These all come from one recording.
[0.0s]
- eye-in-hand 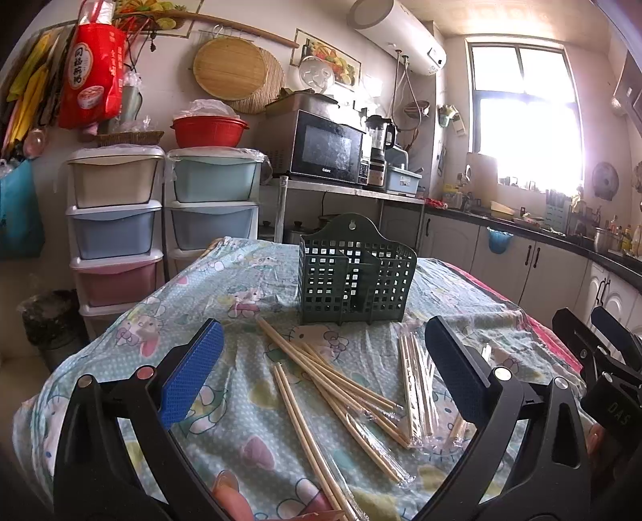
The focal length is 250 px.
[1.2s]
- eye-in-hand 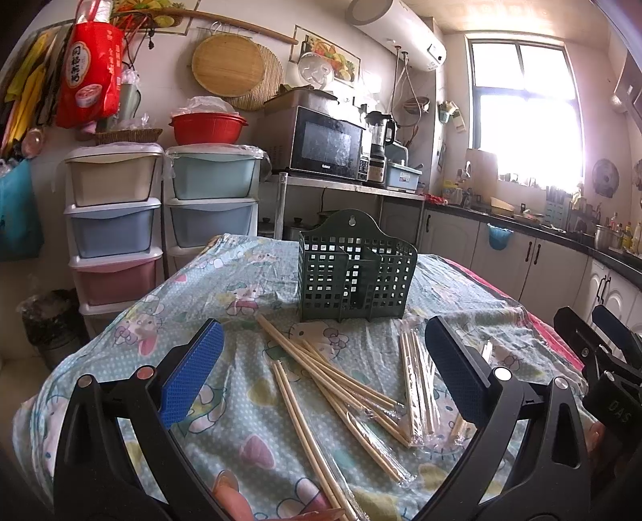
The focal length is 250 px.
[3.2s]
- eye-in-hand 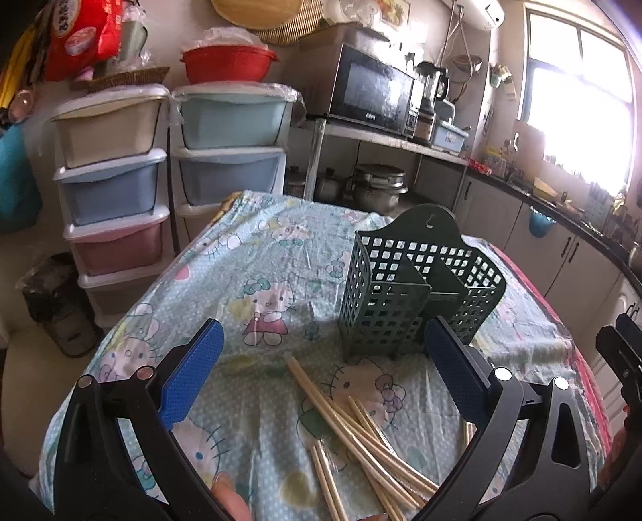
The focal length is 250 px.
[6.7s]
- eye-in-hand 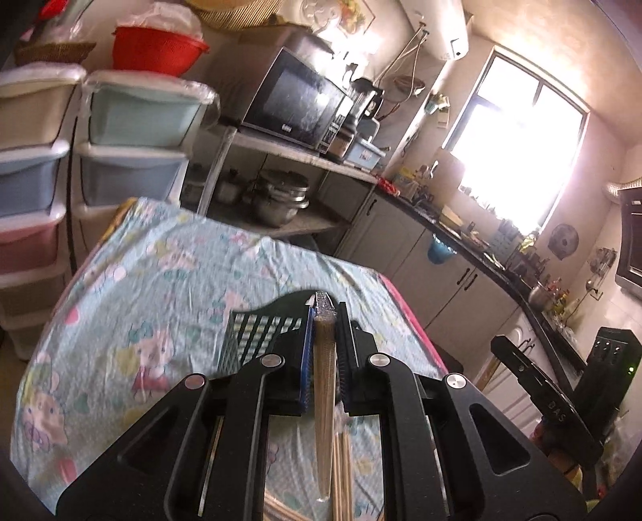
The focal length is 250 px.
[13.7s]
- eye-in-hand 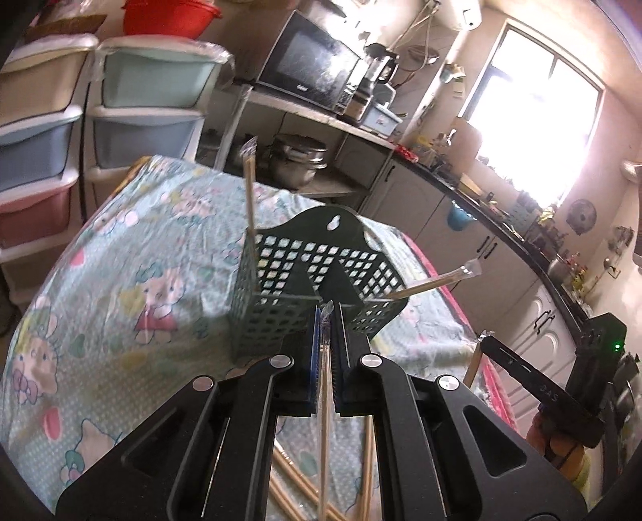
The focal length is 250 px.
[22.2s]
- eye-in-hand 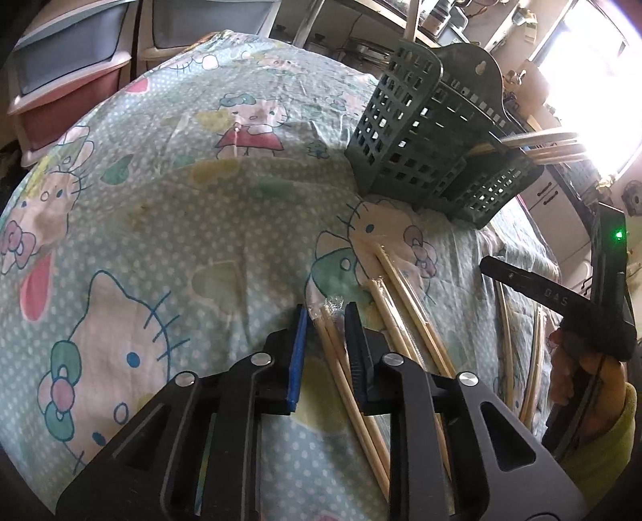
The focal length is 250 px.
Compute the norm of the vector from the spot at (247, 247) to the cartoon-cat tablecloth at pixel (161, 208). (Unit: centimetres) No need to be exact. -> 5 cm.
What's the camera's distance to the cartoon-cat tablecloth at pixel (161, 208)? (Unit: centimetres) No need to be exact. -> 11 cm.
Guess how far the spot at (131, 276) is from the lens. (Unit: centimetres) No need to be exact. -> 9 cm.
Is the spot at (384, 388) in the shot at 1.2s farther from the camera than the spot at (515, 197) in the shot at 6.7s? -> No.
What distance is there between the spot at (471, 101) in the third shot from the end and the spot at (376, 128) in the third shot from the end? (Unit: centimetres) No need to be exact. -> 116 cm.
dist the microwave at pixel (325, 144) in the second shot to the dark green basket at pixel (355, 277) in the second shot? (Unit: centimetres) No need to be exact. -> 77 cm.
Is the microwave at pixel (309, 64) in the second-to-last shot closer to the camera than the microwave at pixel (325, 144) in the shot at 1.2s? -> Yes.
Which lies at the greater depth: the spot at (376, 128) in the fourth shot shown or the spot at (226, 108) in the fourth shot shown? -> The spot at (376, 128) in the fourth shot shown.
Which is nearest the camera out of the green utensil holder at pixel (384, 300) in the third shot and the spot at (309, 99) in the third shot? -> The green utensil holder at pixel (384, 300) in the third shot.
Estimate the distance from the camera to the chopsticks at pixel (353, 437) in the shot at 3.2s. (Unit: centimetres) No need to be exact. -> 17 cm.
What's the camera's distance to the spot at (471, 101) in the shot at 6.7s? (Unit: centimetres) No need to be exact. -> 161 cm.
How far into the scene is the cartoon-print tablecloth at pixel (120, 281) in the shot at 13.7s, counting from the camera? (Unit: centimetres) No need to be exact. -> 23 cm.
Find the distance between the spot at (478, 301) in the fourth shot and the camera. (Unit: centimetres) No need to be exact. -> 131 cm.
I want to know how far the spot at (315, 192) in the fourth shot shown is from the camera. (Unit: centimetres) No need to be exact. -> 175 cm.
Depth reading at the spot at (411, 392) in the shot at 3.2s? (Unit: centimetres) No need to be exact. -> 22 cm.
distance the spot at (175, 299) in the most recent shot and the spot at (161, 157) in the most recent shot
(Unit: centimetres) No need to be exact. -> 10 cm.
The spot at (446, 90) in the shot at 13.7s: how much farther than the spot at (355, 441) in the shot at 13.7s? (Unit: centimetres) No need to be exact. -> 131 cm.
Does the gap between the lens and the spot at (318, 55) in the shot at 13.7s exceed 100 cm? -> No.
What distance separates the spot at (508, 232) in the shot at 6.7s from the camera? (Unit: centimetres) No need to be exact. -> 156 cm.
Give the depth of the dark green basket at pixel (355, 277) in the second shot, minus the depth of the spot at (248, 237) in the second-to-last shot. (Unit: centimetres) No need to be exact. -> 14 cm.
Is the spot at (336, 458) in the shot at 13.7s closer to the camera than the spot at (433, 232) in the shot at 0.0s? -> Yes.
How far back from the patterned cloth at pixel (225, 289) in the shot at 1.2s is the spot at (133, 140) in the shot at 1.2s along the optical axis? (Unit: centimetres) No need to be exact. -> 11 cm.
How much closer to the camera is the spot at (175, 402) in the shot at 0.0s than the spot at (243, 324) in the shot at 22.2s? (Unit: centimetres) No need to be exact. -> 4 cm.
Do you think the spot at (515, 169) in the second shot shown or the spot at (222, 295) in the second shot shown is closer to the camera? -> The spot at (222, 295) in the second shot shown.
